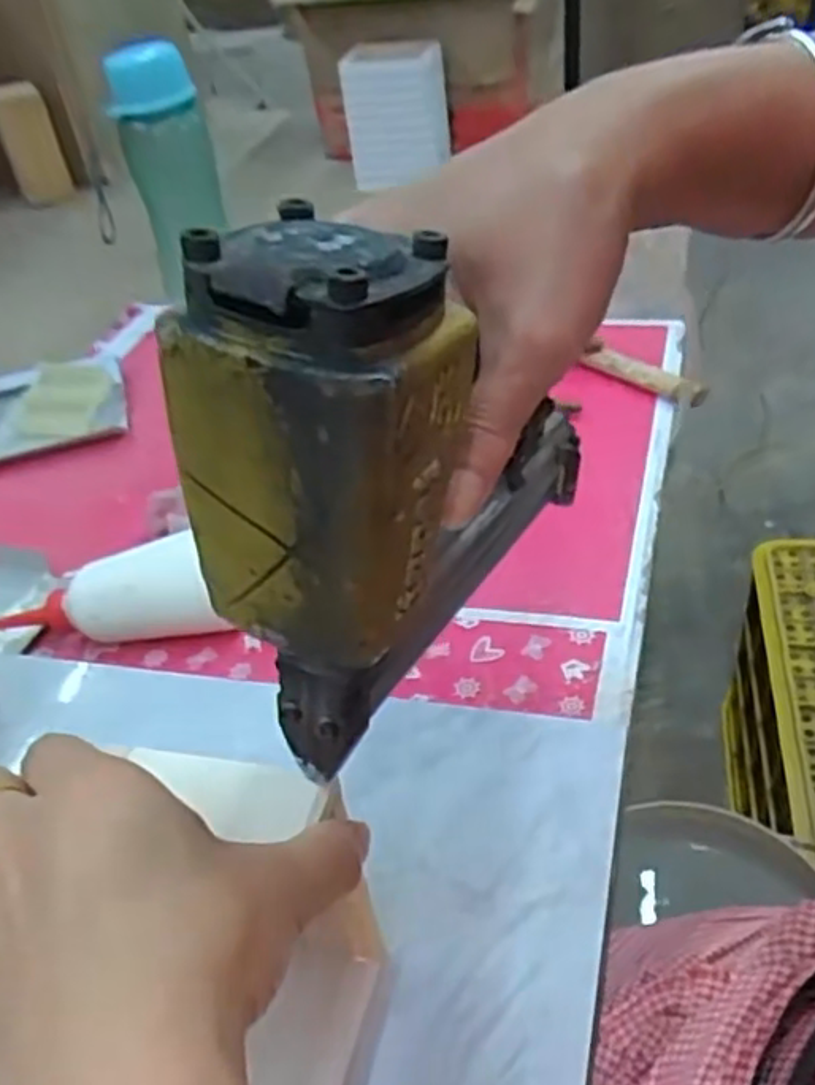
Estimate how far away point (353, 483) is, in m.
0.267
